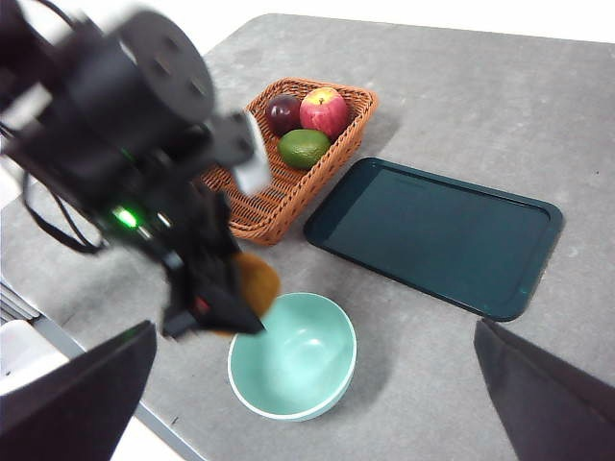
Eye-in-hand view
- Between the surface at (386, 293) and the desk at pixel (452, 86), how far is it in millimetres? Number only.
= 385
- what is distance of the desk at pixel (452, 86) to the camera
Answer in millimetres. Number only.
= 682
- Quick one: how much further out is the surface at (386, 293) than the surface at (229, 242) in millimetres? Number only.
= 147
